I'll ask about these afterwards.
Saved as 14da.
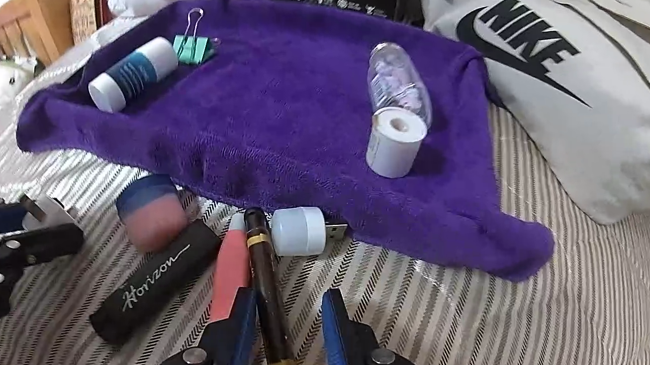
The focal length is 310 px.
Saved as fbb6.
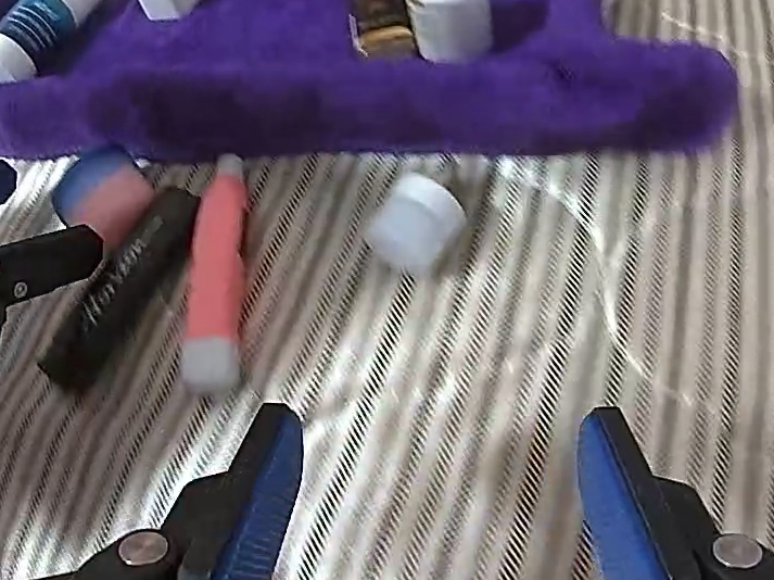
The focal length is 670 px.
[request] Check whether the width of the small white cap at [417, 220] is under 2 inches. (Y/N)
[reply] Y
